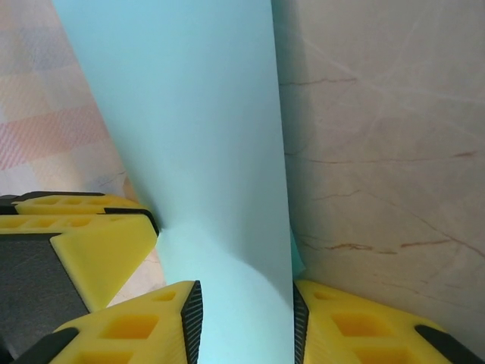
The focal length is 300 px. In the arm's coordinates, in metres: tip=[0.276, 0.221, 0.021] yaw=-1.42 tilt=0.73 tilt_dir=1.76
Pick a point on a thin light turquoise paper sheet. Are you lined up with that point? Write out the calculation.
Thin light turquoise paper sheet: at (180, 71)
Going straight down, the gripper lands at: (262, 278)
Gap right in the picture ≈ -0.029 m
Gap up in the picture ≈ 0.063 m
Picture right, in the arm's axes = (cos(yaw), sin(yaw)) = (cos(-1.42), sin(-1.42)) = (0.150, -0.989)
Picture up, in the arm's axes = (-sin(yaw), cos(yaw)) = (0.989, 0.150)
Move = gap right × picture right + gap up × picture up = -0.029 × (0.150, -0.989) + 0.063 × (0.989, 0.150) = (0.058, 0.038) m
New position = tip + move = (0.276, 0.221) + (0.058, 0.038) = (0.334, 0.259) m
Distance to move = √(0.058² + 0.038²) = 0.069 m
Lined up (within 0.02 m)? 0.069 ≥ 0.02, so no
